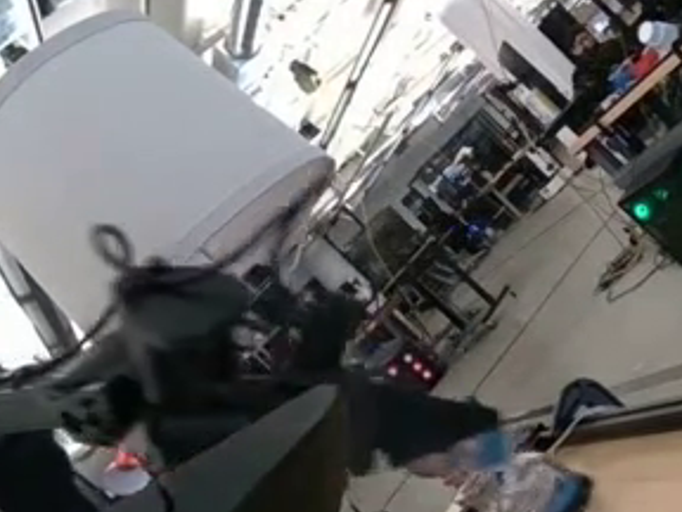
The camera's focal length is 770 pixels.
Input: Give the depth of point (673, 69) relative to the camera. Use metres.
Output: 2.977 m.
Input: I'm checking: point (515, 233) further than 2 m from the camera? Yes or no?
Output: Yes.
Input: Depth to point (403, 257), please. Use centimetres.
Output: 509.4 cm.
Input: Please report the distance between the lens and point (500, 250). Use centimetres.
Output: 509.3 cm.
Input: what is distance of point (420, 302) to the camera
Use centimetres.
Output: 510.0 cm.
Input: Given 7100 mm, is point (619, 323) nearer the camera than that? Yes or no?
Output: Yes.
